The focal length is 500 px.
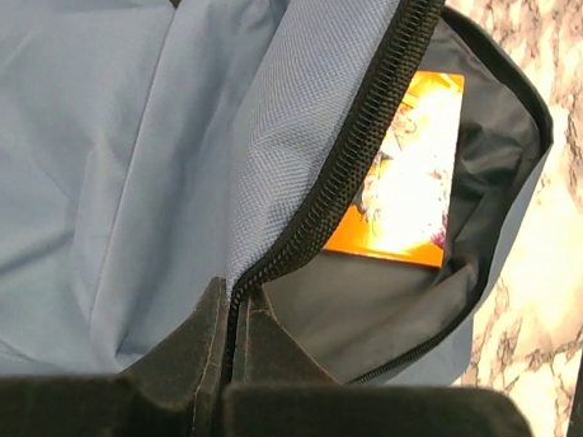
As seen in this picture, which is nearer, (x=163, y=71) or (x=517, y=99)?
(x=163, y=71)

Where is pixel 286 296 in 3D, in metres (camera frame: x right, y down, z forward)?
(-0.004, 0.051, 0.322)

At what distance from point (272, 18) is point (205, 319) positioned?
0.266m

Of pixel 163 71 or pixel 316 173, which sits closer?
pixel 316 173

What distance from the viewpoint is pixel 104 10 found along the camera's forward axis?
31.4 centimetres

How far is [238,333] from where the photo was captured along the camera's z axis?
10.2 cm

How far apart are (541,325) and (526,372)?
0.128 ft

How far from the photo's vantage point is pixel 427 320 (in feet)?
1.022

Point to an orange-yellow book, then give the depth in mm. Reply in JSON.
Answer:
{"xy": [403, 170], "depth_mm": 327}

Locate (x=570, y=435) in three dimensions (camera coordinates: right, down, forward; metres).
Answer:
(0.218, 0.169, 0.396)

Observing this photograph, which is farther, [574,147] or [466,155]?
[574,147]

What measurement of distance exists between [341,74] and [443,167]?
0.204 metres

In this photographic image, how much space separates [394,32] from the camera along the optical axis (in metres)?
0.144

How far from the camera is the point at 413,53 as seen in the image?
145 millimetres

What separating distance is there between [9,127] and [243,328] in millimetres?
266

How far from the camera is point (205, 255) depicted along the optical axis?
0.299 m

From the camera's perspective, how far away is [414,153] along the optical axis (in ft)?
1.085

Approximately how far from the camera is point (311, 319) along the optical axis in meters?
0.323
